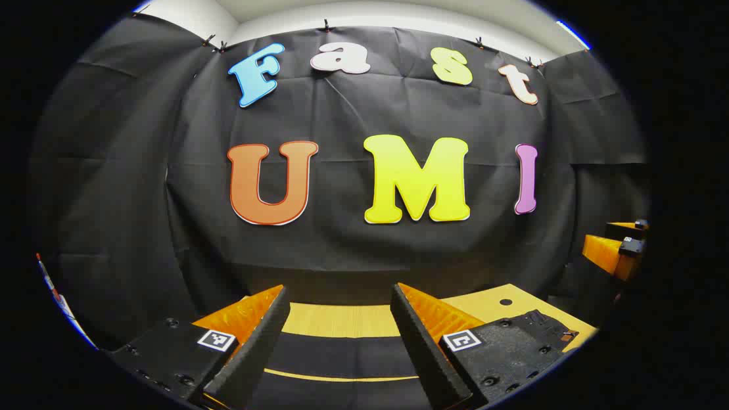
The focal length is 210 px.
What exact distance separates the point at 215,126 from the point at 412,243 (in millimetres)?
825

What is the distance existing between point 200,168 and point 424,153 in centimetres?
76.4

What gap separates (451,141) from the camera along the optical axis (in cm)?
63.4

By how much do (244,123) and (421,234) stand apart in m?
0.72

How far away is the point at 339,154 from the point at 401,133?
0.21 metres

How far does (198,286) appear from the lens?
58.2 cm

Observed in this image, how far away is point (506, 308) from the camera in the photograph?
1.703ft

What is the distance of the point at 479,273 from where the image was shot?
0.67m

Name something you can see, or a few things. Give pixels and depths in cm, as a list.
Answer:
- wooden table [348,322]: 52.4 cm

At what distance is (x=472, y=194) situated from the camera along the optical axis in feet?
2.13

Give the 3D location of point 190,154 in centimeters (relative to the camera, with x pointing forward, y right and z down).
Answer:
(54.9, -62.5, -21.2)

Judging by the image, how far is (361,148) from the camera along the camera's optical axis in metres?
0.62

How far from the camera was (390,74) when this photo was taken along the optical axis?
0.63 m

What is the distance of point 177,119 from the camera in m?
0.53

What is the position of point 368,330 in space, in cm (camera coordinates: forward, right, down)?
(48.8, 2.0, 39.3)
